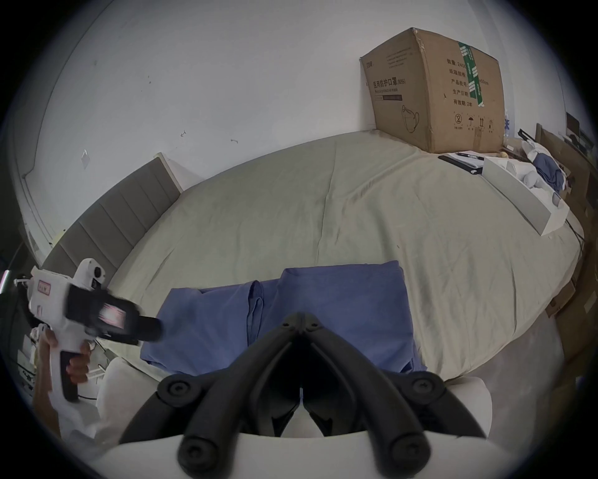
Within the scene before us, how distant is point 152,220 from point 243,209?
2.740 feet

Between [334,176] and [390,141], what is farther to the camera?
[390,141]

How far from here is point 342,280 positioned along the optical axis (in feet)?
0.705

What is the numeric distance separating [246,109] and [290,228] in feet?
3.220

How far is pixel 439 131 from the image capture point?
1.424 ft

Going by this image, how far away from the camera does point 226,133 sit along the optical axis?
0.972 metres

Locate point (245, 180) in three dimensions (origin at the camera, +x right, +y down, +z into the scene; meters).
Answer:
(-0.237, -0.262, 0.737)

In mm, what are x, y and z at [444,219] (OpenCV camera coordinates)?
(278, -38, 261)

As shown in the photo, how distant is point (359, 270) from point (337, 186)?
29.4 cm

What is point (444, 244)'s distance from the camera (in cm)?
22.7

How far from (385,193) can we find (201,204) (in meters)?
0.725

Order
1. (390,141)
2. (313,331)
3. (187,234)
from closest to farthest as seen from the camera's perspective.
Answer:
(313,331) → (187,234) → (390,141)

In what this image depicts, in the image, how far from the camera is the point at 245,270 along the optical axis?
1.042ft

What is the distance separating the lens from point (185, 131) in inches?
36.08

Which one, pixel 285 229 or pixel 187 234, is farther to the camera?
pixel 187 234

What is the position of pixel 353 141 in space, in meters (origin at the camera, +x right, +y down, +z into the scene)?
(0.277, -0.494, 0.777)

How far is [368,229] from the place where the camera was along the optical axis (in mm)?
301

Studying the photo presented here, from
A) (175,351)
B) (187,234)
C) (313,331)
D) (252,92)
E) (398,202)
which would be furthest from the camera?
(252,92)

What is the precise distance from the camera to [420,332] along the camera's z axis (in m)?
0.158

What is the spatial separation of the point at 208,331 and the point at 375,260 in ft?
0.895

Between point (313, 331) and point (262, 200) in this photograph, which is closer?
point (313, 331)

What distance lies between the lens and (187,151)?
1017mm

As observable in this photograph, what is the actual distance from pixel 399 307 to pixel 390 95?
0.945 metres
